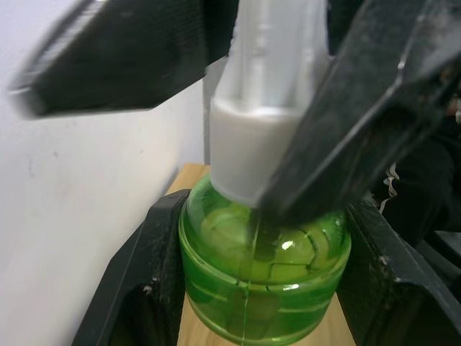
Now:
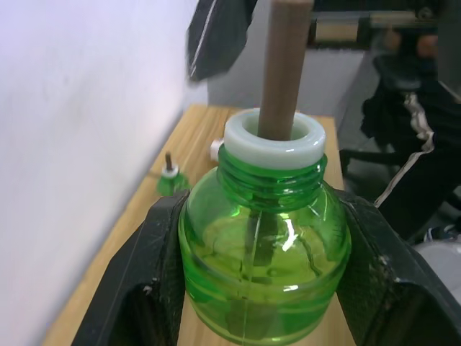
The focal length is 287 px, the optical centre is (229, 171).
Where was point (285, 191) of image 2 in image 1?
moved
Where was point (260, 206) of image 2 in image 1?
moved
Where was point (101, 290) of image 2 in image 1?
on the gripper
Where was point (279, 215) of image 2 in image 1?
moved
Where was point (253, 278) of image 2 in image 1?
moved
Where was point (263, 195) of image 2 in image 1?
moved
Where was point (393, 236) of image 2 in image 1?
on the gripper
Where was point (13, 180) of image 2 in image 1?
out of view
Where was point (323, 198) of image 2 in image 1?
on the gripper
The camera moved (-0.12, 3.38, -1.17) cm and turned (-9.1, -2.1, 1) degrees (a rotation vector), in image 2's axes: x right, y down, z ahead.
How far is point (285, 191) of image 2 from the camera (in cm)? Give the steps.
Match in image 1: it moved, so can't triangulate
Depth ≈ 6.2 cm
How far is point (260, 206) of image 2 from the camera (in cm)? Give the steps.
Match in image 1: it moved, so can't triangulate
Depth ≈ 6.4 cm
